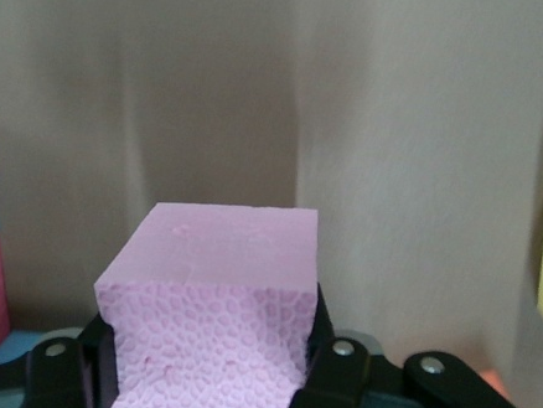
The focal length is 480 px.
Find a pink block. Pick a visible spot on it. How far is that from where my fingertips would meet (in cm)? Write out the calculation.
Where the fingertips would meet: at (219, 323), depth ≈ 16.4 cm
Pink block: at (208, 294), depth ≈ 12.3 cm
Forward = object depth - fingertip depth = 12.3 - 16.4 = -4.1 cm
Right of the fingertips ≈ 0.0 cm
Down from the fingertips ≈ -2.3 cm
Straight-line distance = √(forward² + right² + down²) = √((-4.1)² + 0.0² + (-2.3)²) = 4.7 cm
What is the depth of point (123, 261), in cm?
13.4
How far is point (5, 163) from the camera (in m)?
0.232
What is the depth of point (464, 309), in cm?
22.5
